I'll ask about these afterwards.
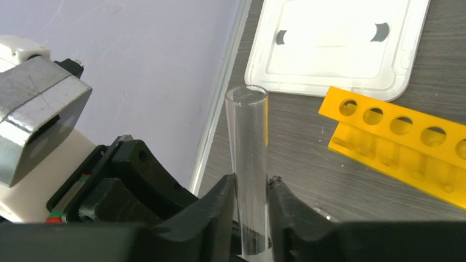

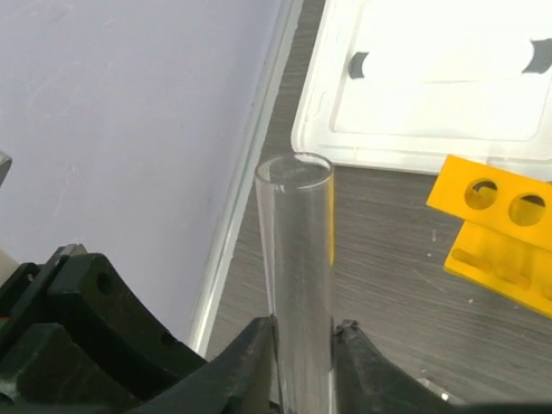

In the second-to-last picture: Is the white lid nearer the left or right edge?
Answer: right
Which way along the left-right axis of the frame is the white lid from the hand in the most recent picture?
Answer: right
